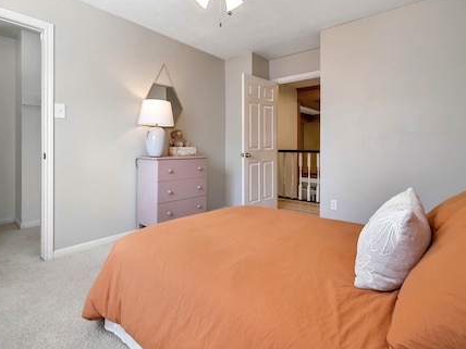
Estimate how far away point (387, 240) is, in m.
0.826
